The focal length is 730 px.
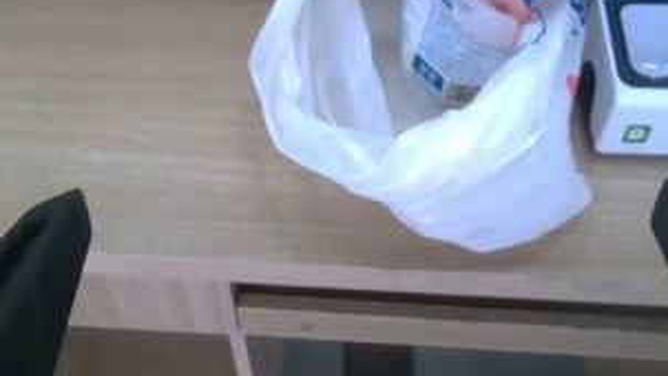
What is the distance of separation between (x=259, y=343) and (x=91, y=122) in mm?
304

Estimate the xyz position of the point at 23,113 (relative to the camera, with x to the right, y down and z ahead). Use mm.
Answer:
(-236, -56, 551)

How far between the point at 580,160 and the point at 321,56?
8.08 inches

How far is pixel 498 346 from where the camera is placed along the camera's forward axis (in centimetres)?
60.4

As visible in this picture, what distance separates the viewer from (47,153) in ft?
1.731

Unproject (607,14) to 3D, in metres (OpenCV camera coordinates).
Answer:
(0.197, -0.124, 0.544)

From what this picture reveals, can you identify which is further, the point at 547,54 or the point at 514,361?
the point at 514,361

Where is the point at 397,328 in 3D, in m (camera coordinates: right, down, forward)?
(0.051, 0.113, 0.579)

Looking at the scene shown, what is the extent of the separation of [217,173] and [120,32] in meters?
0.177

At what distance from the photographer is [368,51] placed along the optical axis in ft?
1.832

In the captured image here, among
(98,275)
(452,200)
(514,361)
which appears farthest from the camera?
(514,361)

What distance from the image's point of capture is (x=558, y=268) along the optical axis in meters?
0.486

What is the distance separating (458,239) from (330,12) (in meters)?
0.210

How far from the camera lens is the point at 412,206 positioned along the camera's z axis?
1.442 ft

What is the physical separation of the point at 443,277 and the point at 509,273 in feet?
0.142

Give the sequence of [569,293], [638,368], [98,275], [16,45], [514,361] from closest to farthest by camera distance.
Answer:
1. [569,293]
2. [98,275]
3. [16,45]
4. [638,368]
5. [514,361]

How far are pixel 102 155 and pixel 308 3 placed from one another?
0.188 m

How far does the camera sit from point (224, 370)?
1.045 meters

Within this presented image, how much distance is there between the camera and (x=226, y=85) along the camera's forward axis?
576 mm

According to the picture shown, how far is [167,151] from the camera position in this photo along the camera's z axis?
1.746 feet

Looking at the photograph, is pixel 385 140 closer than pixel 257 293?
Yes

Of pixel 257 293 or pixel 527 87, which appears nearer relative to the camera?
pixel 527 87

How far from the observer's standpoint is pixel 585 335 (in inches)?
22.74
